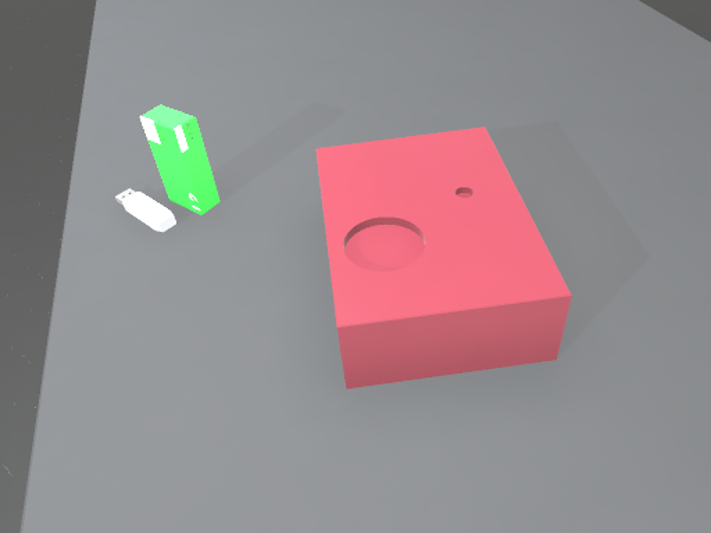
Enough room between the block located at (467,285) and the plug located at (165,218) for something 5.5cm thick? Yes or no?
yes
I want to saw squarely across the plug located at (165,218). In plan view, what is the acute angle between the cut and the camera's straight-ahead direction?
42°
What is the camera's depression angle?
44°
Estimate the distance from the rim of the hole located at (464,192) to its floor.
0.4cm
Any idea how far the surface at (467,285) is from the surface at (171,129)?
20.1cm
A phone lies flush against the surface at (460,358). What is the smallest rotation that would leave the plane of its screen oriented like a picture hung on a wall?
0°
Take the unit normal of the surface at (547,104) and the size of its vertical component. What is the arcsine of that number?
90°
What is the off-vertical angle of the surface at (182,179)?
1°
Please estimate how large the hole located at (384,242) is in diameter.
4.1cm
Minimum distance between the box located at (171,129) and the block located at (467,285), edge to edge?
7.3cm
